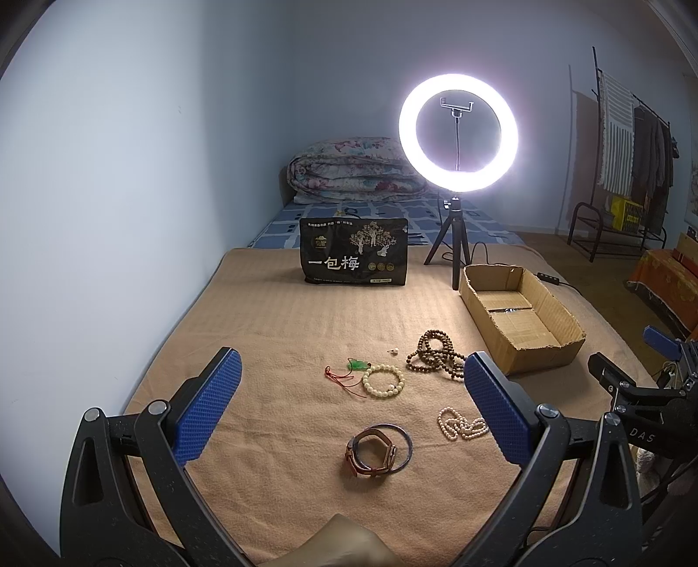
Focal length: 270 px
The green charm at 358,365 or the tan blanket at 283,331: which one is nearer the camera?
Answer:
The green charm
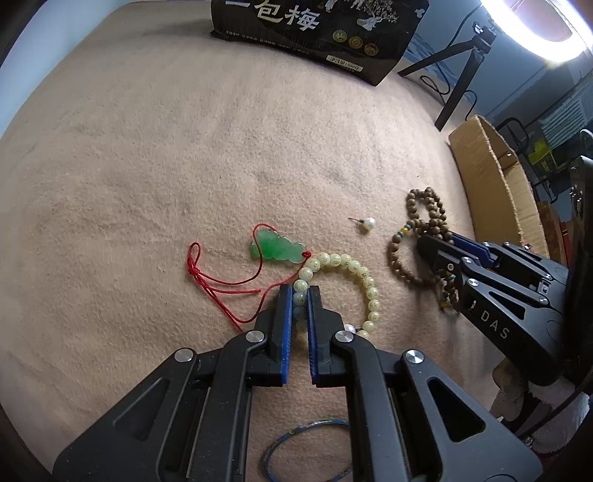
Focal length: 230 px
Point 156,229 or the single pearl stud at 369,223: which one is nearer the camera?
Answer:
Point 156,229
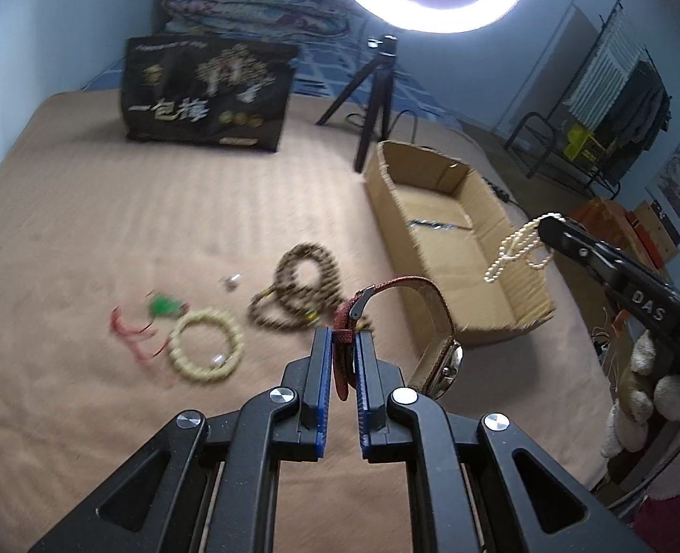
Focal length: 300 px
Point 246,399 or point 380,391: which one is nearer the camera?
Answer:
Point 380,391
